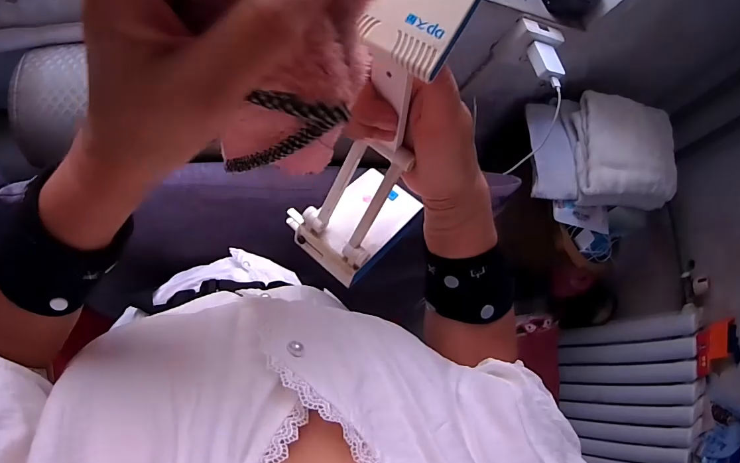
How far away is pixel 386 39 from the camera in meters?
0.17

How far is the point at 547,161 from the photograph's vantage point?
0.69 meters

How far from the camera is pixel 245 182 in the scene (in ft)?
1.43

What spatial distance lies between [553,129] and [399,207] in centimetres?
50.5

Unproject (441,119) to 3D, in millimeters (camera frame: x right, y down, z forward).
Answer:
(37, -56, 200)

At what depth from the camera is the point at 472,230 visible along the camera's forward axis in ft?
0.87

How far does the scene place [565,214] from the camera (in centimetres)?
69.6

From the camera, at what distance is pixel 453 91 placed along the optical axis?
19.3 cm

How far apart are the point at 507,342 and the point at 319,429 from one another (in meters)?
0.19

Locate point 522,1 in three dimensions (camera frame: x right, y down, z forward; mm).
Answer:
(237, -322, 497)

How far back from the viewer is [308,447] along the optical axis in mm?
166

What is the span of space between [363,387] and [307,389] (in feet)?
0.11

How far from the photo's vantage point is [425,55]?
6.52 inches

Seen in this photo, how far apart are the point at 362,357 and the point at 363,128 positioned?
129 millimetres

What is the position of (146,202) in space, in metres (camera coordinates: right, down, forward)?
(-0.241, -0.029, 0.393)

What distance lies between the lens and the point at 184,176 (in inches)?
15.97
